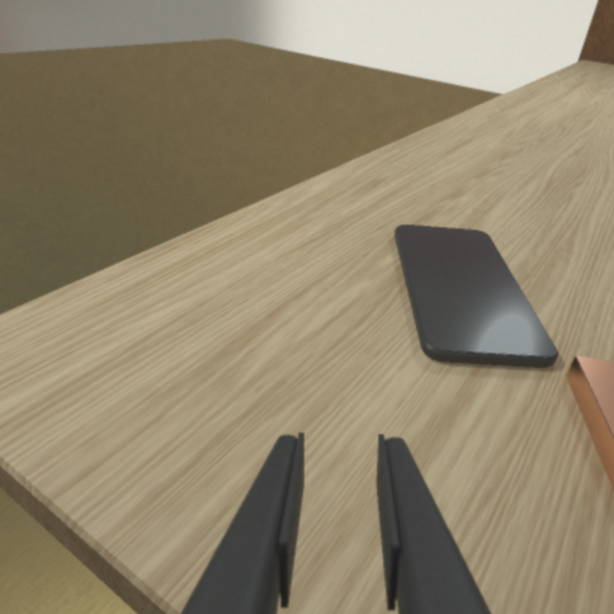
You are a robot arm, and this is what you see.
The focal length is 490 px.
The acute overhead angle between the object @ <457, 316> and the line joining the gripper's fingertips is 88°.
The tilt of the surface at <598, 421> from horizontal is 89°.
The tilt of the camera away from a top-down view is 55°.
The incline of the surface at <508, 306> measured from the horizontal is 0°.
